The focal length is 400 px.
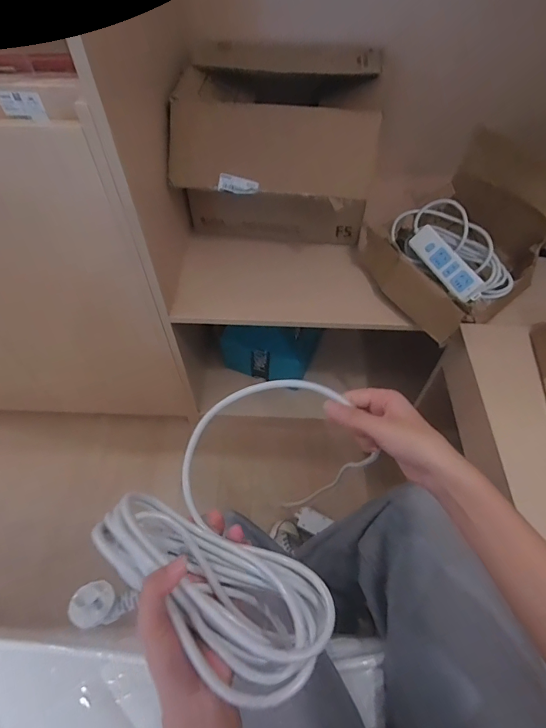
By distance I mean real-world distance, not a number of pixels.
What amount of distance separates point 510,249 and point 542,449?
0.424 m

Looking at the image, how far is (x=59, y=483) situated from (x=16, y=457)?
14.5cm

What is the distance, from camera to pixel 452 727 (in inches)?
15.84

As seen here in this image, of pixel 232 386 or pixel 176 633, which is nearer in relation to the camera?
pixel 176 633

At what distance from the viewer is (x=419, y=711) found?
1.397 ft

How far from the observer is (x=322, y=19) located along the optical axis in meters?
0.996

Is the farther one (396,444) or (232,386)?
(232,386)

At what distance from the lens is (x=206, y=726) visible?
29.0cm

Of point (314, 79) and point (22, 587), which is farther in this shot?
point (22, 587)

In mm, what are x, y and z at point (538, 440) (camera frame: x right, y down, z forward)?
(426, 123, 649)

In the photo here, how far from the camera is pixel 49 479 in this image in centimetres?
110.2

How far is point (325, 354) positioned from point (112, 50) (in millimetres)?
865

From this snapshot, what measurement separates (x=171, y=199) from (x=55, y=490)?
81.9cm

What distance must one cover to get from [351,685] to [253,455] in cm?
63.3

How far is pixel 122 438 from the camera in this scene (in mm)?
1181

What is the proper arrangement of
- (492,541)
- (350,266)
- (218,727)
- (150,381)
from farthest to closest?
(150,381), (350,266), (492,541), (218,727)

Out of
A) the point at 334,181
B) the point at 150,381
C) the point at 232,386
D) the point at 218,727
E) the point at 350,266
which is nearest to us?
the point at 218,727

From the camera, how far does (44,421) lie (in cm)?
117.6

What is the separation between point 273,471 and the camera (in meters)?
1.075

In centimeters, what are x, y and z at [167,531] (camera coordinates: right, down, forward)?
(-9.2, 14.6, 35.3)

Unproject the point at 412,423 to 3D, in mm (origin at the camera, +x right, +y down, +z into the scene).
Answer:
(128, 54, 370)

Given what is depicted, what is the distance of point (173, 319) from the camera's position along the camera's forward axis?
827 millimetres

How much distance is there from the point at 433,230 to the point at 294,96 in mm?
400
